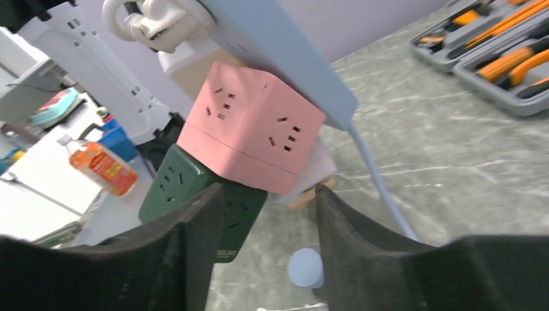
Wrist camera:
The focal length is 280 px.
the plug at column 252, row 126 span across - 3 in
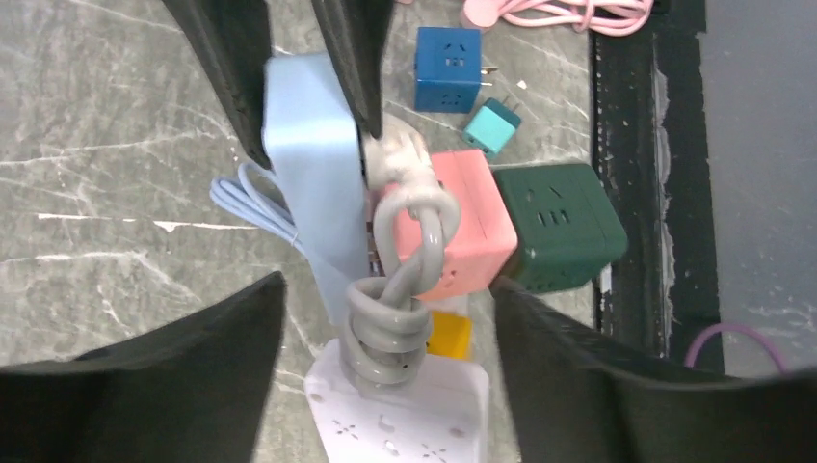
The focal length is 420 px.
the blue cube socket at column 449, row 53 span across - 2 in
